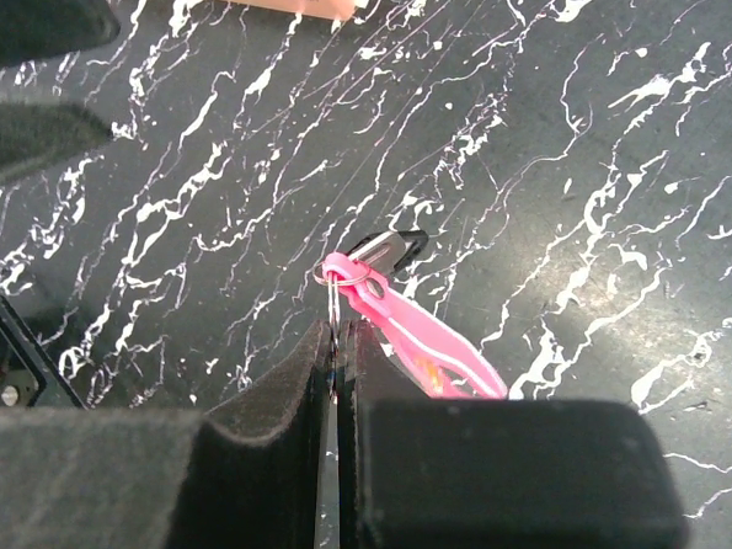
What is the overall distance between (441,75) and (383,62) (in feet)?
0.161

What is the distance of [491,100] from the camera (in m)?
0.340

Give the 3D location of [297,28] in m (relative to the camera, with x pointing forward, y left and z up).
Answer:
(0.405, 0.058, 0.207)

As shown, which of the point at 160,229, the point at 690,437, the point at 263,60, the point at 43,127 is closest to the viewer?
the point at 43,127

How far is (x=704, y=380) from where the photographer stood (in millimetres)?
281

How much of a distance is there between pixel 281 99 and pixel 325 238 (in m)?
0.128

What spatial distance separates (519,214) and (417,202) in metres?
0.073

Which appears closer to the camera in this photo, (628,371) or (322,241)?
(628,371)

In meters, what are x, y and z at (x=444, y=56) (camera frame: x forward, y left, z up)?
(0.355, -0.058, 0.161)

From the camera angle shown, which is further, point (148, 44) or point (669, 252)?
point (148, 44)

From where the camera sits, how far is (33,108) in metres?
0.083

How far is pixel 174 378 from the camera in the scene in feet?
1.388

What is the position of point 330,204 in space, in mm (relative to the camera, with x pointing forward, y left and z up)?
(380, 28, 55)

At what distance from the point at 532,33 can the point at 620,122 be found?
88 mm

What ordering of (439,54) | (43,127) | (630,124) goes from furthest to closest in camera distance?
(439,54) → (630,124) → (43,127)

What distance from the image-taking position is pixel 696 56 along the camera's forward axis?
0.296 m

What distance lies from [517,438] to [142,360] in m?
0.464

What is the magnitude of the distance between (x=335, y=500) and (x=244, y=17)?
411 millimetres

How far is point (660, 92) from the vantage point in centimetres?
30.1

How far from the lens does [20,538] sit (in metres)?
0.028

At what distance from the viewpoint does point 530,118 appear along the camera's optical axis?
1.080 ft

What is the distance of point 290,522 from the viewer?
0.212ft

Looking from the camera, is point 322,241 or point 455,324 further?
point 322,241
